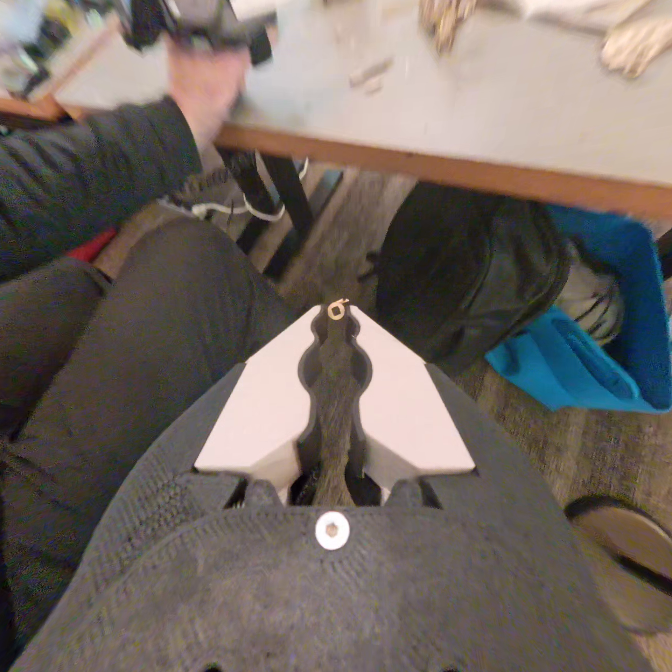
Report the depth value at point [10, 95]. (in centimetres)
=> 52.1cm
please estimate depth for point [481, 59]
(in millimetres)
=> 305mm
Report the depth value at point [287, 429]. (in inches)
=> 2.8in
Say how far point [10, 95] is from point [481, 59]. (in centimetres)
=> 80.3cm
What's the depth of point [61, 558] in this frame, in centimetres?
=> 21.4cm
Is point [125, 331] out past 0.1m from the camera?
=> yes
